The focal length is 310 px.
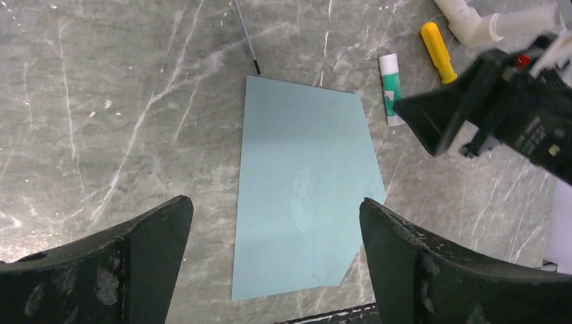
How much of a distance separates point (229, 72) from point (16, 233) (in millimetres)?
204

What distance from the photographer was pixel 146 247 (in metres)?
0.101

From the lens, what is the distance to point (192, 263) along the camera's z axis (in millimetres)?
280

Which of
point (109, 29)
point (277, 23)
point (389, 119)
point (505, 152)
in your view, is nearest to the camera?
point (109, 29)

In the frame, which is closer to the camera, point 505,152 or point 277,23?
point 277,23

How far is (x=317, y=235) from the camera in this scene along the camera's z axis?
340mm

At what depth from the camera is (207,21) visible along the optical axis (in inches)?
10.39

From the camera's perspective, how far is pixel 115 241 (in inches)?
3.46

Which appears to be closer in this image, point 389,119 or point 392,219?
point 392,219

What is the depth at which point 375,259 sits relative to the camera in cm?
12.0

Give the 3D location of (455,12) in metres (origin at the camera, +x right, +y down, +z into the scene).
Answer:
(0.211, -0.185, 0.378)

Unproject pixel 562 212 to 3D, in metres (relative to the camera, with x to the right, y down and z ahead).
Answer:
(0.595, 0.108, 0.650)

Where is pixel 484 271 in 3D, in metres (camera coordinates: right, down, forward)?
(0.041, 0.023, 0.062)

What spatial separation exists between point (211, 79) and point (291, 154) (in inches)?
4.17

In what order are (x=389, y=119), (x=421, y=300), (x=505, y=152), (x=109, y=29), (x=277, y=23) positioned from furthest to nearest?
(x=505, y=152) > (x=389, y=119) > (x=277, y=23) > (x=109, y=29) > (x=421, y=300)

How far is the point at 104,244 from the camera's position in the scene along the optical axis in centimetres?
8.5

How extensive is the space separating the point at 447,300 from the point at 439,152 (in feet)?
0.817

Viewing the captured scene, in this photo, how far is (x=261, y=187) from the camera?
303mm

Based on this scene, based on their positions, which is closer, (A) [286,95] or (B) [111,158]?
(B) [111,158]

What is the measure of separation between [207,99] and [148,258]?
0.628 ft

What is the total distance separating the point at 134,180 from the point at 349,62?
0.248 m

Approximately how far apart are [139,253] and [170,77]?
194 mm

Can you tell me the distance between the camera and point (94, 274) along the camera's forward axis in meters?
0.074
